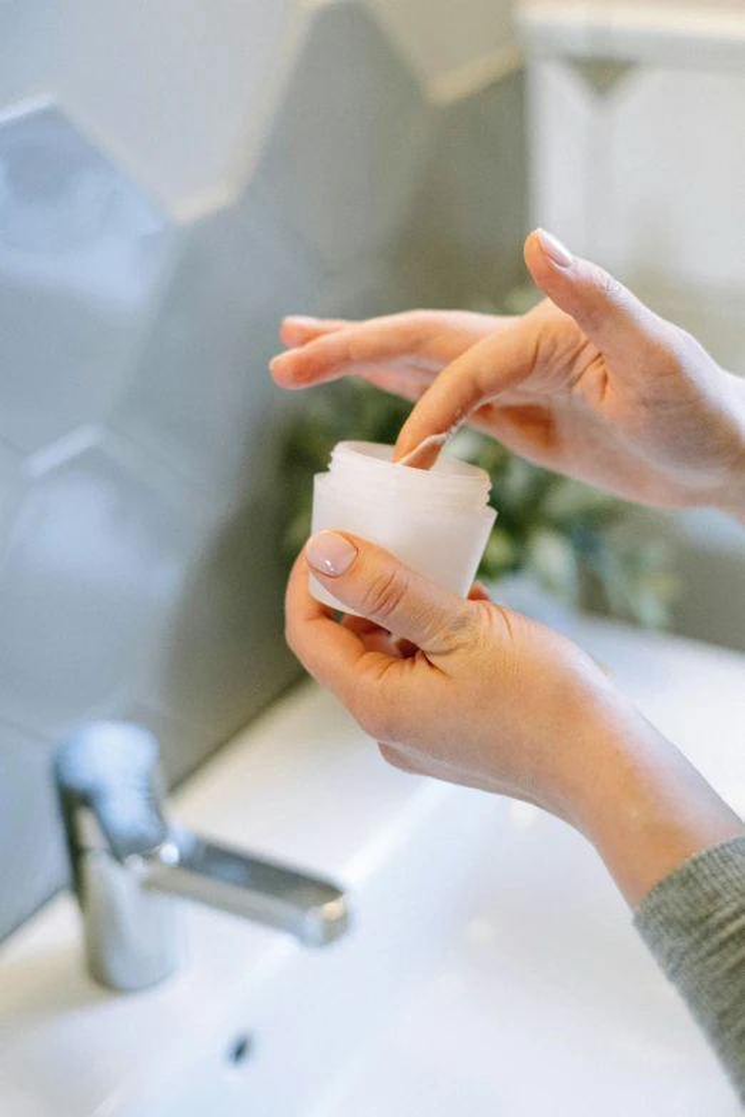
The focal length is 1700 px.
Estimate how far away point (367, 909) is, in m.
0.775
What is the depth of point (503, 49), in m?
0.942
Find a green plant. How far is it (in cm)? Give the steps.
Position in the image: (520, 497)
Edge pixels: (294, 422), (674, 585)
Apparent size = √((674 − 294)² + (585 − 422)²) = 413 px
Actual size ≈ 21.0 cm
Depth = focal length × actual size ÷ apparent size = 1700 × 21.0 ÷ 413 = 86.4 cm
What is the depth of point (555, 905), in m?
0.810
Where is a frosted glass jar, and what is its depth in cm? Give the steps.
Position in the image: (406, 512)
Edge pixels: (314, 484), (487, 537)
Apparent size = √((487 − 314)² + (537 − 484)²) = 181 px
Actual size ≈ 6.2 cm
Depth = focal length × actual size ÷ apparent size = 1700 × 6.2 ÷ 181 = 58.2 cm
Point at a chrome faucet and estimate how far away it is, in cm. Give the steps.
Position in the image: (161, 865)
Edge pixels: (56, 773), (321, 945)
Apparent size = √((321 − 56)² + (945 − 773)²) = 316 px
Actual size ≈ 12.8 cm
Depth = focal length × actual size ÷ apparent size = 1700 × 12.8 ÷ 316 = 68.9 cm
